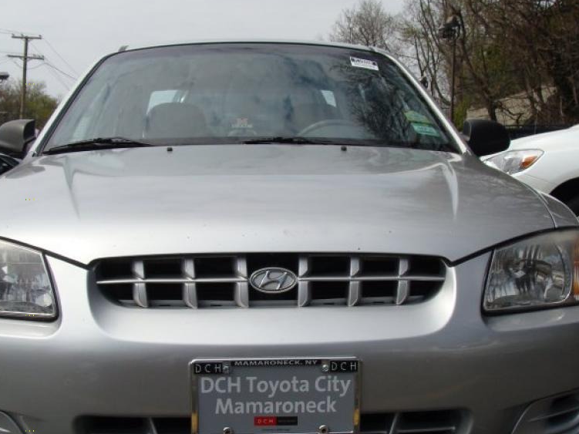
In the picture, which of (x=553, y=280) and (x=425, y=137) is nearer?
(x=553, y=280)

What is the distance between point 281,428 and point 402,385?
294mm

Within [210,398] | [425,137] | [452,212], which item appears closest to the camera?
[210,398]

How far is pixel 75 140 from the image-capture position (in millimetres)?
2728

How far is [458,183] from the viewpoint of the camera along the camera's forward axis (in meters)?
2.20

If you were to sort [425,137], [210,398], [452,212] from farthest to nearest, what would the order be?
[425,137], [452,212], [210,398]

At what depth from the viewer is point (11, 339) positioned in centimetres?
166

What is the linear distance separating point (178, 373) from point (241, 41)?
202 cm

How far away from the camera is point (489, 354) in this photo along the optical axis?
1.70 meters

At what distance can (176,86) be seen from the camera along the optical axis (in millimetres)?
2973

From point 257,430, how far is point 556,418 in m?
0.78

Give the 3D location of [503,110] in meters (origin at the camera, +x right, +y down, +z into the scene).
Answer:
(7.77, -3.86, 26.56)

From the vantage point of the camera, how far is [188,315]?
1662 mm

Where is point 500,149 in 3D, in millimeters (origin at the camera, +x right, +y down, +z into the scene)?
(897, -288, 3109)

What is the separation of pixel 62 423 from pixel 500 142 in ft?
7.19

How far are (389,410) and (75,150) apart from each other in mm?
1546

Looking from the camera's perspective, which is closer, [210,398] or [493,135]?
[210,398]

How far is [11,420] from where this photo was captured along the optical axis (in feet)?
5.51

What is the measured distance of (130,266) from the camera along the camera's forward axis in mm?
1728

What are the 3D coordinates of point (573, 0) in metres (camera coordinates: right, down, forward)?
(6.52, -4.98, 16.90)

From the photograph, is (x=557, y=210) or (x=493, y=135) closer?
(x=557, y=210)

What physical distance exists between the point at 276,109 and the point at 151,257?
1.30 meters

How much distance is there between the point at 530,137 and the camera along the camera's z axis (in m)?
5.25
